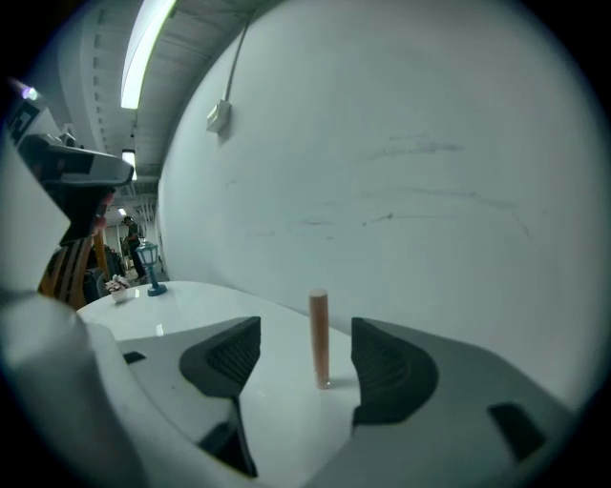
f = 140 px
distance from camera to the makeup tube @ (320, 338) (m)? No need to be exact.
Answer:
0.10m
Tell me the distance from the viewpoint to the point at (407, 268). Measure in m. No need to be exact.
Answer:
0.17m
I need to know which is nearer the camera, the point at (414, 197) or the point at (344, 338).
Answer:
the point at (414, 197)
